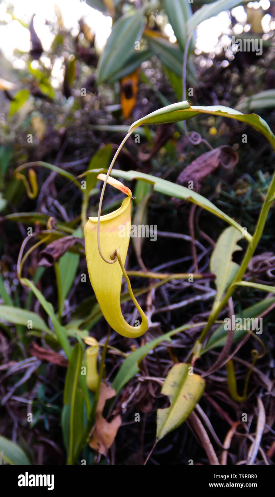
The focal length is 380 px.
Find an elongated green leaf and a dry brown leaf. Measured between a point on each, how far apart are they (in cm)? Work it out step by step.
Elongated green leaf: pixel (178, 193), depth ≈ 34.2 cm
Dry brown leaf: pixel (103, 425), depth ≈ 36.1 cm
Gap in the image plane ≈ 22.9 cm
Depth gap = 36.1 - 34.2 = 1.9 cm
Straight-line distance = √(gap in the image plane² + depth gap²) = √(22.9² + 1.9²) = 23.0 cm
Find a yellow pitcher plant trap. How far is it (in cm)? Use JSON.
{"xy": [112, 262], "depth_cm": 25.5}
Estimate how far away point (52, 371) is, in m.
0.466
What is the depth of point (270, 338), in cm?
40.8
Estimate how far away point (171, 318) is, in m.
0.456
